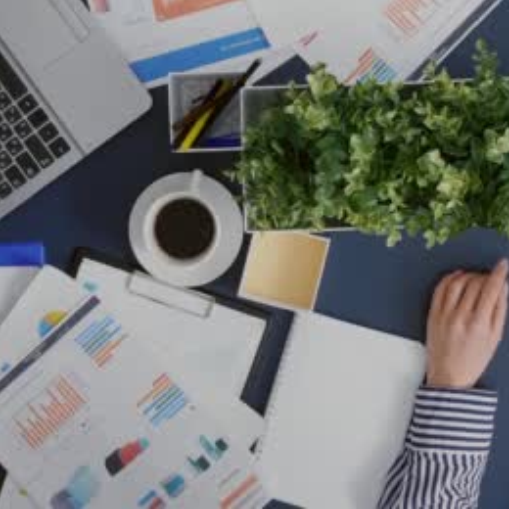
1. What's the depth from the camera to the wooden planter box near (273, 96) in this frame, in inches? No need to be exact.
52 inches
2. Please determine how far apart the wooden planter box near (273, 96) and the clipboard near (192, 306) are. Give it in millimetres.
254 millimetres
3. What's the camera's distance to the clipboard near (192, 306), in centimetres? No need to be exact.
141 centimetres
